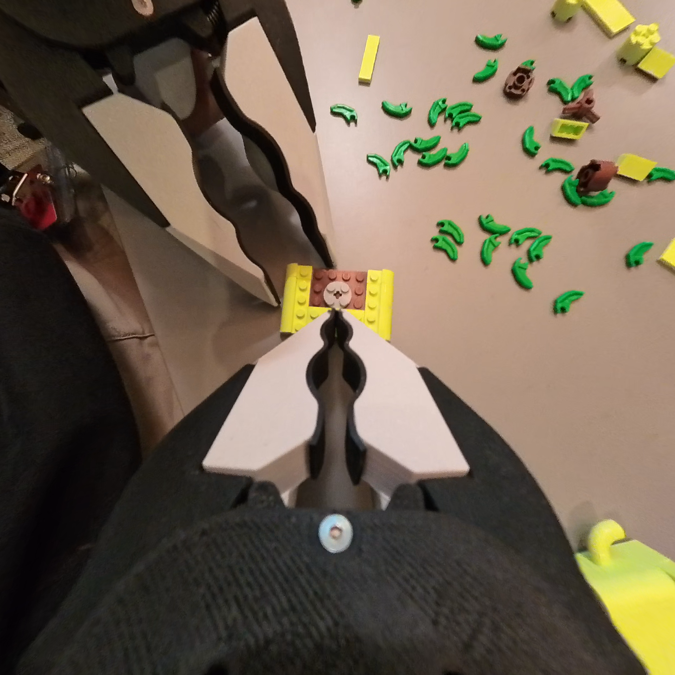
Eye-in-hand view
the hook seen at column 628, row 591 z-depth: 12 cm
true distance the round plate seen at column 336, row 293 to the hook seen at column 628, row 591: 19 cm
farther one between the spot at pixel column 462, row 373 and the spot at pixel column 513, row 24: the spot at pixel column 513, row 24
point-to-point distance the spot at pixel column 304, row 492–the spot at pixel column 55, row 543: 11 cm
